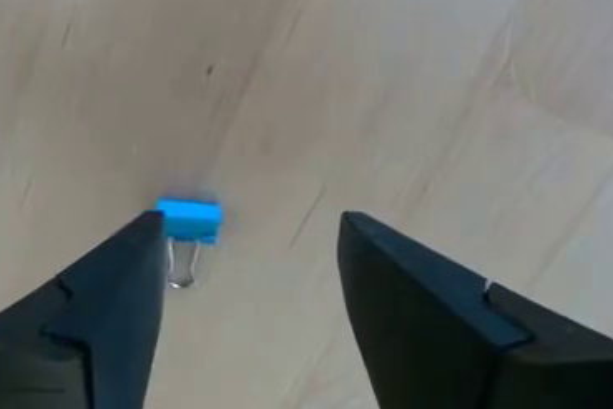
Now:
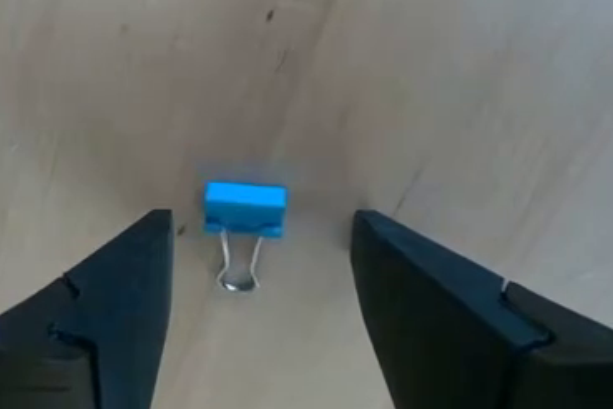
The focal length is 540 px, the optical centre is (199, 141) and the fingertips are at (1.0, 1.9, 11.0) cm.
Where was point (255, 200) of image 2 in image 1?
[195, 214]
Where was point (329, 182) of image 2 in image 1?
[254, 196]
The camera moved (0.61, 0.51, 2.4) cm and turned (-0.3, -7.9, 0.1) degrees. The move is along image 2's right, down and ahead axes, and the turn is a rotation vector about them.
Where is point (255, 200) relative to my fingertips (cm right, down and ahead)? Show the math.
In image 1: (195, 214)
Lens distortion: small, but the shift is too small to rely on once the turn is undone
Depth by eye: about 10.6 cm
Right of the camera = (x - centre x) * depth / focal length = (255 - 199) * 10.6 / 540 = 1.1 cm
Down from the camera = (y - centre y) * depth / focal length = (200 - 141) * 10.6 / 540 = 1.2 cm
From the fingertips = (right, down, depth) - fingertips = (1.1, 1.2, 10.6) - (1.0, 1.9, 11.0) = (0.1, -0.7, -0.4) cm
Between the fingers? yes
